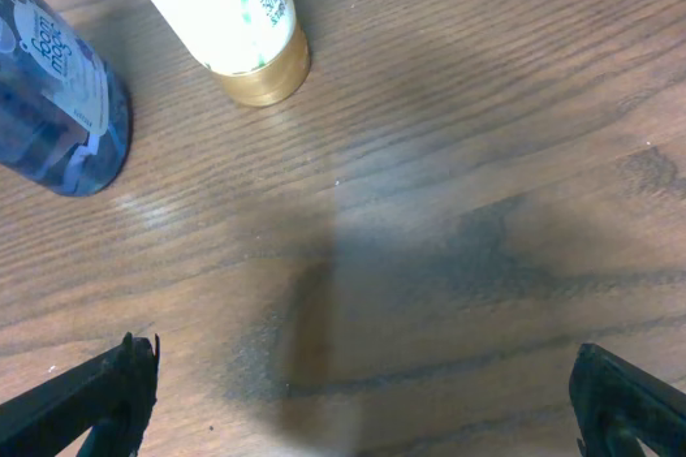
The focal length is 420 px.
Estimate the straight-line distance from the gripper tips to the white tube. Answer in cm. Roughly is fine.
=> Something like 13 cm.
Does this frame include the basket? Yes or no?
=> no
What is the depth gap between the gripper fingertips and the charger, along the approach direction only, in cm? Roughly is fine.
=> I don't see the charger anywhere in the frame.
